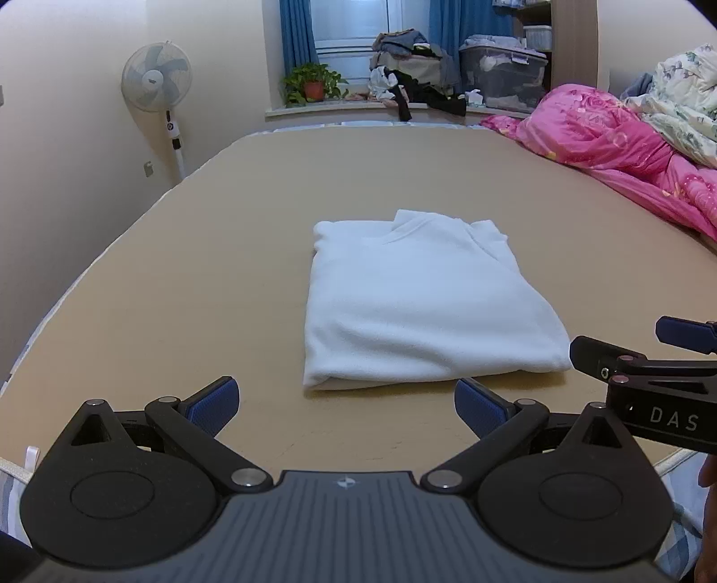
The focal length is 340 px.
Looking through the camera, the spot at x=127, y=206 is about 1.64 m away.
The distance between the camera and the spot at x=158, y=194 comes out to 1.92 m.
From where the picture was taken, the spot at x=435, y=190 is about 0.69 m away.
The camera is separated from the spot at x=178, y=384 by 0.30 m.
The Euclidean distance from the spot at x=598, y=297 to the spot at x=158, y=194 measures 2.36 m.
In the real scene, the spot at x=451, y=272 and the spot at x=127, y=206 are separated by 2.01 m, point to point.
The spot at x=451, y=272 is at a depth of 0.34 m.
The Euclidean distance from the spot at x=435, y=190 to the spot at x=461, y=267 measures 0.41 m.
